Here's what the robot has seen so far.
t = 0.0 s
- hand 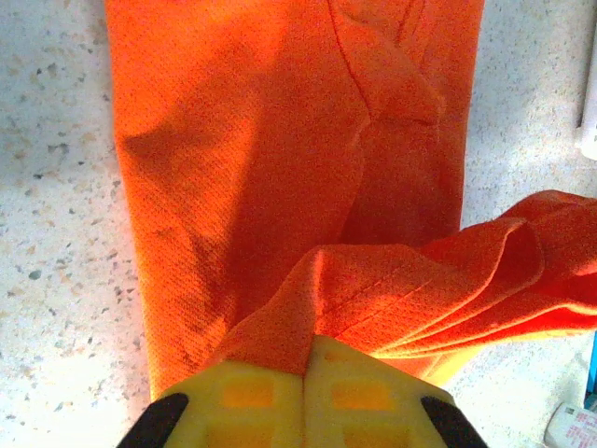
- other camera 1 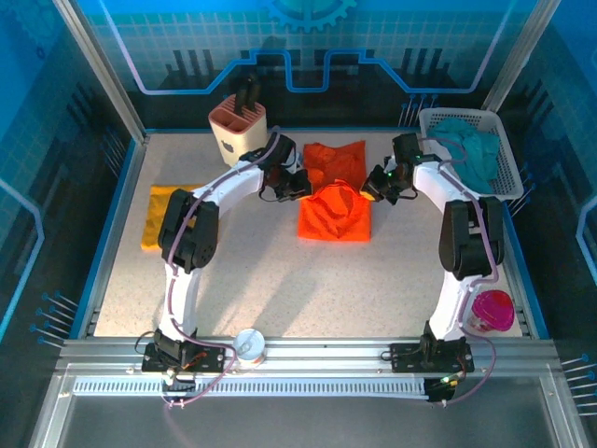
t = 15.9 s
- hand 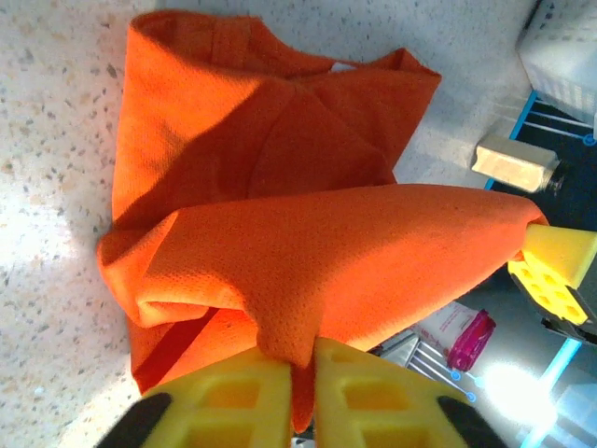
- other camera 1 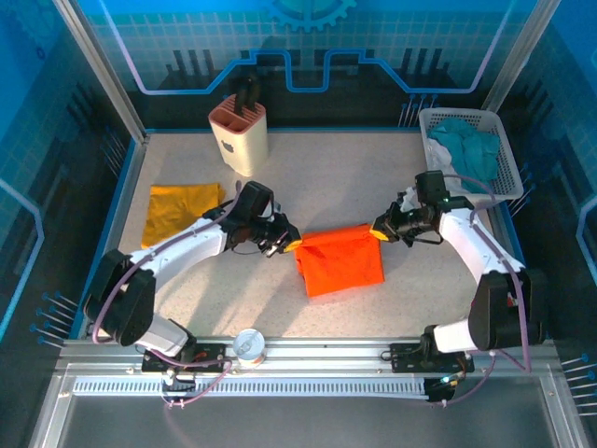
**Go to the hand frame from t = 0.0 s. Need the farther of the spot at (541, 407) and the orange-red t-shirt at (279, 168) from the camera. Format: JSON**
{"result": "spot at (541, 407)"}

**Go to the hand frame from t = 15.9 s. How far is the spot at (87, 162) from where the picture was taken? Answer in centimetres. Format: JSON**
{"result_cm": 14.8}

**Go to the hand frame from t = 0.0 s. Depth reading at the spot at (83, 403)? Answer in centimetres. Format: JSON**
{"result_cm": 13.7}

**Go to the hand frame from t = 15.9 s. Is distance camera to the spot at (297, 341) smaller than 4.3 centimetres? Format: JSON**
{"result": false}

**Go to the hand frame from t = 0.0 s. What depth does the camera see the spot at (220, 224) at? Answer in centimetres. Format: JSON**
{"result_cm": 14.6}

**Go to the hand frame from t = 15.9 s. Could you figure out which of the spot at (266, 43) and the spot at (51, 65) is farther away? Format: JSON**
{"result": "spot at (266, 43)"}

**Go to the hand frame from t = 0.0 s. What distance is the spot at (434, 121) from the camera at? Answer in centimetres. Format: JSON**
{"result_cm": 21.3}

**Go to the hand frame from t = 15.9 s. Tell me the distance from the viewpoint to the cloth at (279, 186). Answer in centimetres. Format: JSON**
{"result_cm": 21.0}

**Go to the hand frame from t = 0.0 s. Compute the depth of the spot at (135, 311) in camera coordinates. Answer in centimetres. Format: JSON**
{"result_cm": 14.3}

